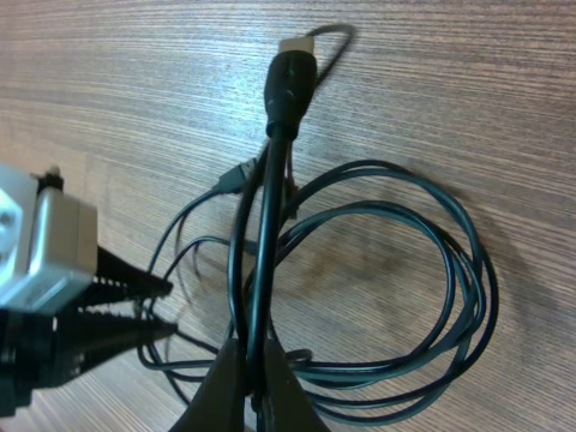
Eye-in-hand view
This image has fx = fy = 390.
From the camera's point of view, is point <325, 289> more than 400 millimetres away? No.
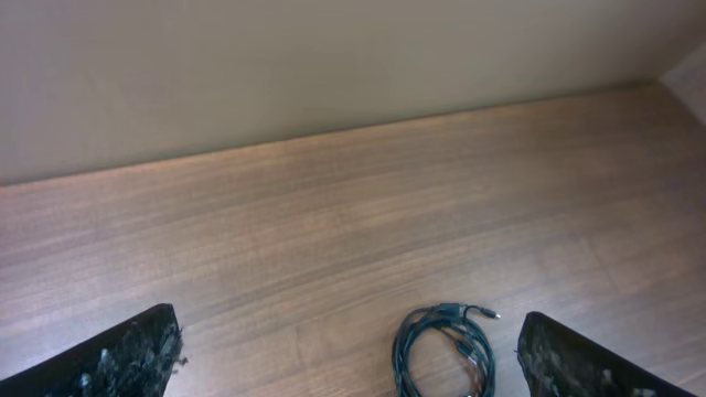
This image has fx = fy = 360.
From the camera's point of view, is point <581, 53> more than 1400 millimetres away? No.
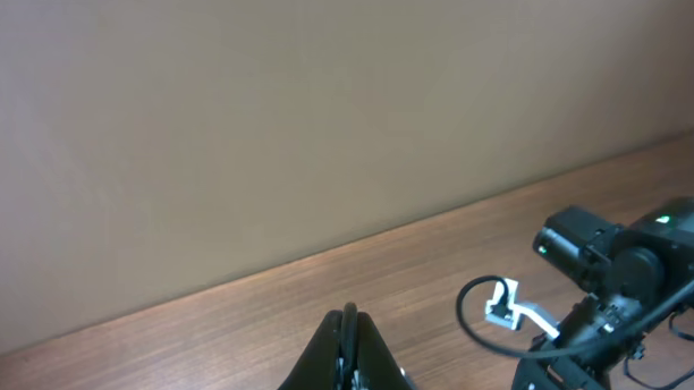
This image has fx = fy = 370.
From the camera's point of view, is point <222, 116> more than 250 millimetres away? Yes.
